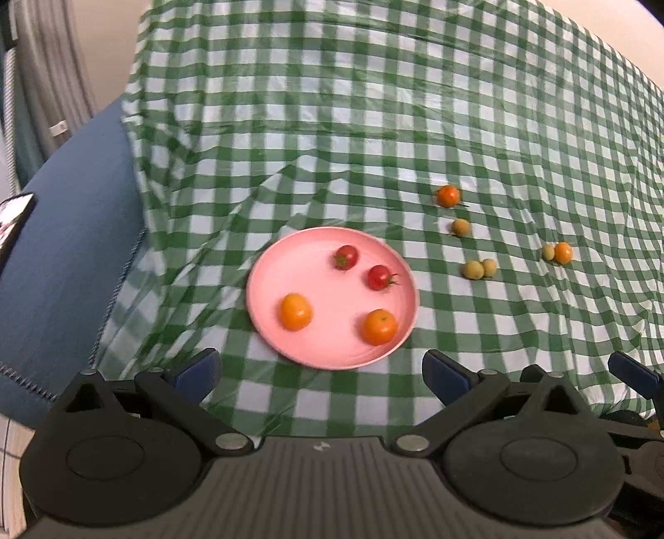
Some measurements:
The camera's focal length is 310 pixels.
Q: Camera-to-pink plate at (332,344) range? Answer in a sentence.
A: The camera sees the pink plate at (332,344) at a depth of 333 millimeters.
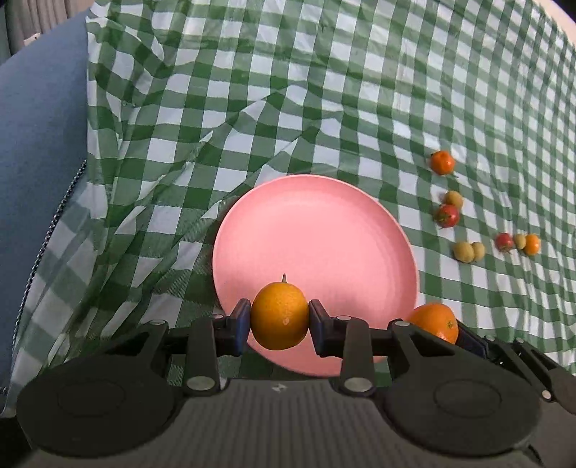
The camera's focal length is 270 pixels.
Q: Camera-to-green checked cloth at (324,90) range? Answer in a sentence.
A: The camera sees the green checked cloth at (324,90) at a depth of 380 millimeters.
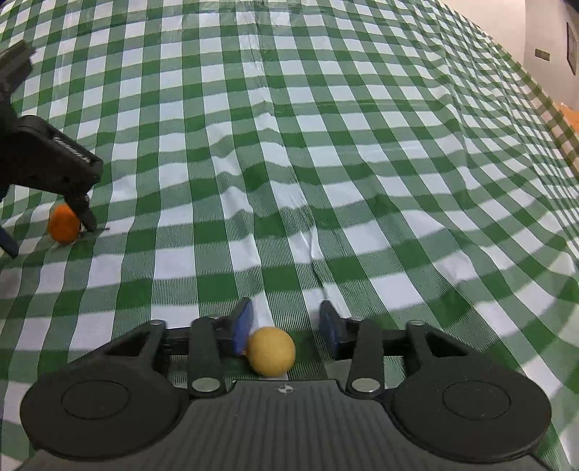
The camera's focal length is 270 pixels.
Q: Camera-to-yellow tomato at (271,350) range? Answer in a sentence.
A: The camera sees the yellow tomato at (271,350) at a depth of 112 millimeters.
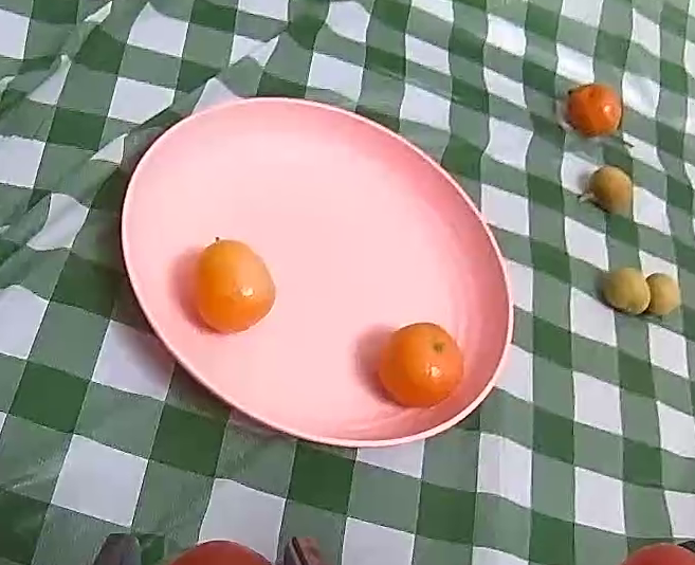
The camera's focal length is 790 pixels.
Q: Camera-to-pink plate at (343,151) range? Answer in a sentence.
A: The camera sees the pink plate at (343,151) at a depth of 428 millimeters.
